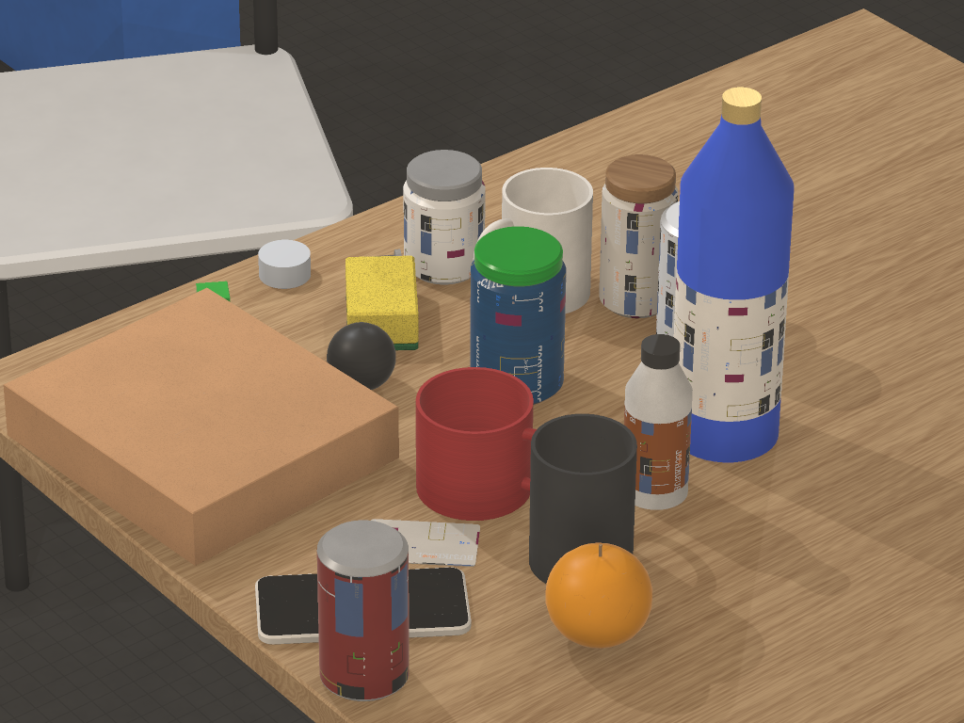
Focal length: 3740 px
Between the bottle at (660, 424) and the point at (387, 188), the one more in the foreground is the bottle at (660, 424).
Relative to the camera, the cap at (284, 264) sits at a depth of 10.4 feet.
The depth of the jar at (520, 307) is 9.8 feet.
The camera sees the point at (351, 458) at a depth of 9.7 feet.
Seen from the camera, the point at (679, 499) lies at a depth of 9.6 feet.
